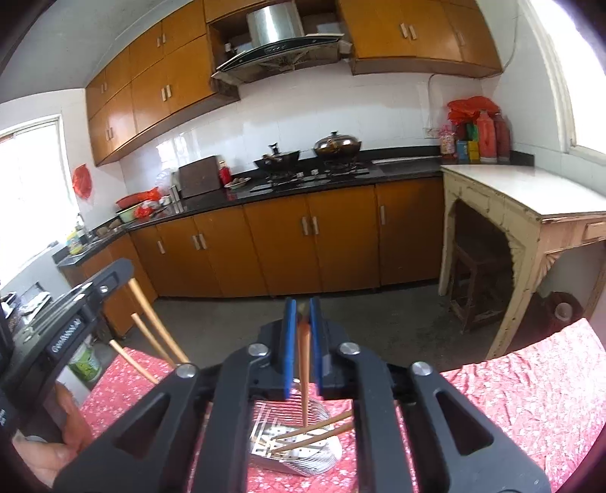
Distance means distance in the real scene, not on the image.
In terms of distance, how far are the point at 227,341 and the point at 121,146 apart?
1.84 m

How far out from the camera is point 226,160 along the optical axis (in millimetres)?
1746

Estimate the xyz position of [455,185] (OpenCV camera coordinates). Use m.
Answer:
(0.711, -0.286, 0.882)

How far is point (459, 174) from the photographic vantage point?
0.81 meters

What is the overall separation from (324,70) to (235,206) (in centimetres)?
118.8

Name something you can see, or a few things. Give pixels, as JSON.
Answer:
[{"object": "wire holder", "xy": [295, 444]}]

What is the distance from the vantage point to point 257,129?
1.61m

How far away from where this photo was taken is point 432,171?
1055 mm

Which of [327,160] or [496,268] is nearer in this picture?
[496,268]

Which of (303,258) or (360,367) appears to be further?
(303,258)

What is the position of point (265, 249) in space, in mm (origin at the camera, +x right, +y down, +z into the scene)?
(-225, 11, 1410)

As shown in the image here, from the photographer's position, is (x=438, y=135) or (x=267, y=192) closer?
(x=267, y=192)

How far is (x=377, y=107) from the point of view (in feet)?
4.62

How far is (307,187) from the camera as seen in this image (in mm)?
1202

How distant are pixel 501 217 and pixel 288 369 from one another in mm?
806

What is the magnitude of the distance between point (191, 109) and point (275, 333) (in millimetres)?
1799

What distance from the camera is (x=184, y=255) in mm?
1533

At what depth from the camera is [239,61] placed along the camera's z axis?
3.349 feet
